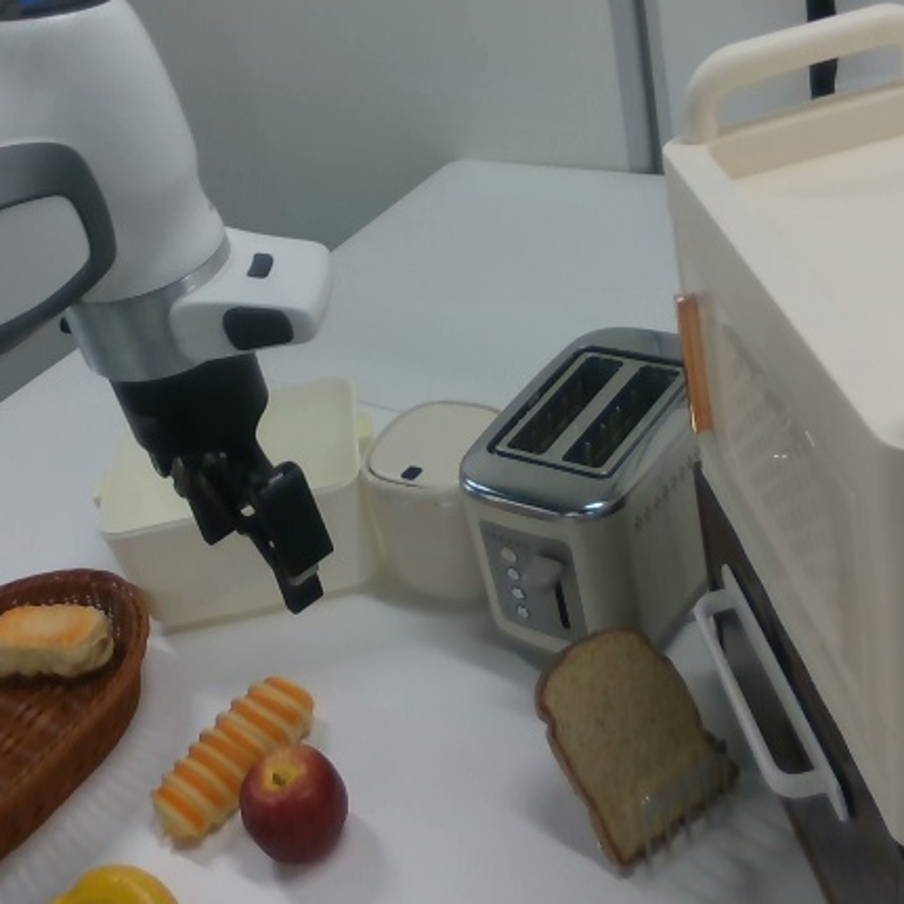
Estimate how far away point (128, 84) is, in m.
0.54
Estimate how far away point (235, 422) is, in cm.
64.8
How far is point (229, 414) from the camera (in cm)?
64.3
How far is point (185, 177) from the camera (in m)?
0.58
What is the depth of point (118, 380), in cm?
64.2
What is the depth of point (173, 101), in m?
0.57
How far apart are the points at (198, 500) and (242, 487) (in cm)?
10.1
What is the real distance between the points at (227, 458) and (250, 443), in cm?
1.4
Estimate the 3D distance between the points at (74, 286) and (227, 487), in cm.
16.6
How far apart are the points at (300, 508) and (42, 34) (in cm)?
26.2
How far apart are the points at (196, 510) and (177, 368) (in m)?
0.17
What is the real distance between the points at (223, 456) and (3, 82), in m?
0.22
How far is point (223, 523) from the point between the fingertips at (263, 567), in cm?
4.5
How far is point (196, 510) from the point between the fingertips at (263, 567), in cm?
5.3
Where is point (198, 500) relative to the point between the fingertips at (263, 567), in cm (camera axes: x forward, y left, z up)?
0.8, 3.9, 3.9
